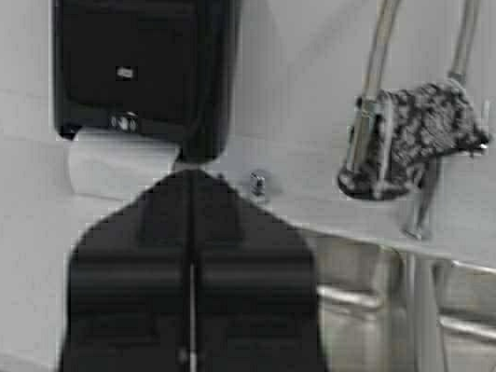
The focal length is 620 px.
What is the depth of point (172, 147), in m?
1.020
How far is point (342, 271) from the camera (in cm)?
105.9
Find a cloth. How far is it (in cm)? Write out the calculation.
Location: (426, 122)
Endpoints: (338, 175), (469, 99)
Apparent size = sqrt((469 - 338)^2 + (175 - 99)^2) = 151 px
True size: about 22.7 cm
Distance from the camera = focal length * true size / apparent size = 620 * 22.7 / 151 = 93.2 cm
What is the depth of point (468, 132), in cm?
93.7
